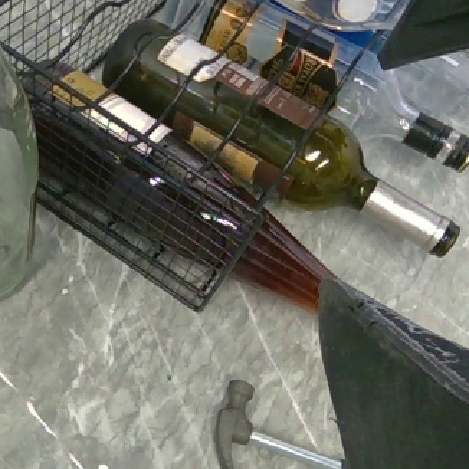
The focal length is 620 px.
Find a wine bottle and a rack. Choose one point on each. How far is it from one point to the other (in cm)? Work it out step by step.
Wine bottle: pixel (225, 98), depth ≈ 45.7 cm
Rack: pixel (153, 206), depth ≈ 42.4 cm
Difference across the image ≈ 9.5 cm
Depth difference = 45.7 - 42.4 = 3.3 cm
Distance = √(difference across the image² + depth difference²) = √(9.5² + 3.3²) = 10.1 cm
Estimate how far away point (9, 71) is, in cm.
28.9
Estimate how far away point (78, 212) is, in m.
0.458
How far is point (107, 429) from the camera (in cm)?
39.9
